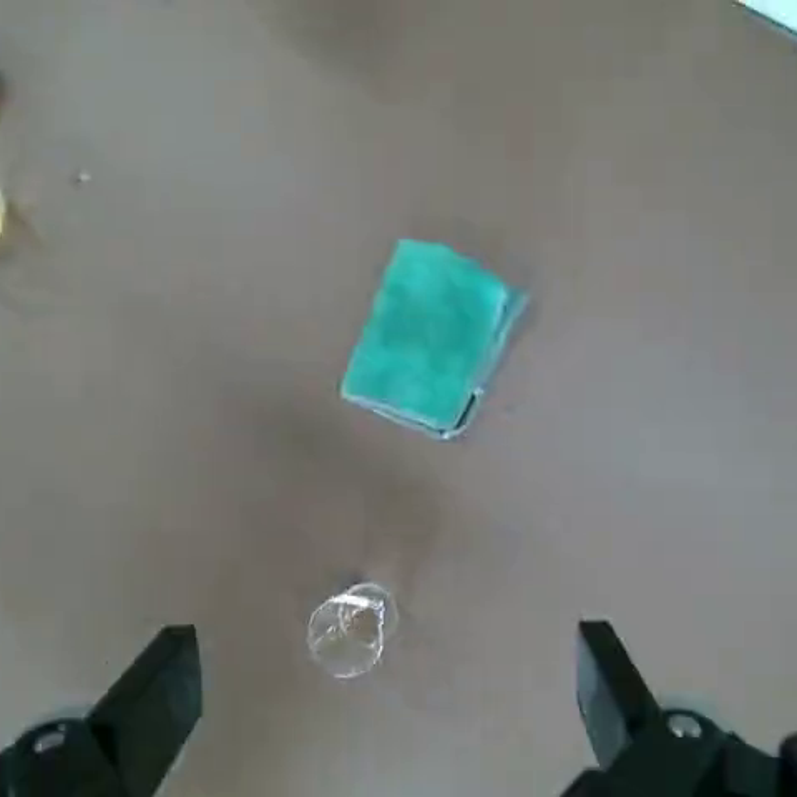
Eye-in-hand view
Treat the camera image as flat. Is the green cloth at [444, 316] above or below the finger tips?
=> Above
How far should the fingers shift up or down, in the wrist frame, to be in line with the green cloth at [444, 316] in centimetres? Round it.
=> Up: 8 cm
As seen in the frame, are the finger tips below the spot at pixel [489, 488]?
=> Yes
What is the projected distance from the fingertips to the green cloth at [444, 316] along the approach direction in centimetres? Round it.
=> 39 cm
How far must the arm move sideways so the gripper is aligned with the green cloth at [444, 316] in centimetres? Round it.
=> Right: 2 cm
